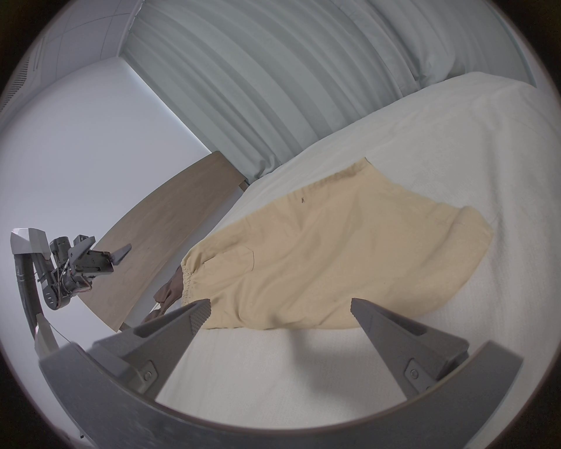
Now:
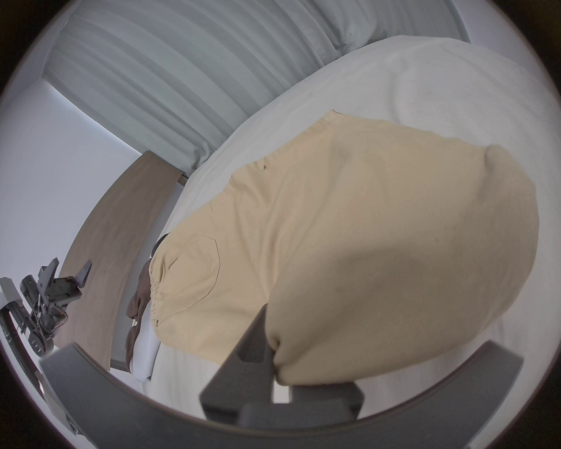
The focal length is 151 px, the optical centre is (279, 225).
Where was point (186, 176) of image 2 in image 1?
[247, 183]
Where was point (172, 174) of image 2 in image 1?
[235, 178]
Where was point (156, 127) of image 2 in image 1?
[229, 131]
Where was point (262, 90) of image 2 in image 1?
[337, 114]
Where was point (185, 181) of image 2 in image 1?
[245, 188]
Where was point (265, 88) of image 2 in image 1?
[340, 113]
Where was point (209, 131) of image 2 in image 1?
[278, 146]
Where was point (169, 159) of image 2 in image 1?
[235, 164]
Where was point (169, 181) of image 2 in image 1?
[231, 183]
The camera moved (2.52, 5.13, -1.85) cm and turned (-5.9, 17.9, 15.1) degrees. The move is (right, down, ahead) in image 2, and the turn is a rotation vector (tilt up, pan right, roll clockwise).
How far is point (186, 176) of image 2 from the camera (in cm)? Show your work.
Same point in image 1: (247, 183)
Lens distortion: too large to triangulate
Depth ~ 119.6 cm
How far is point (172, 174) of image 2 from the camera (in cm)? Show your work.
Same point in image 1: (235, 178)
Lens distortion: too large to triangulate
Depth ~ 108.1 cm
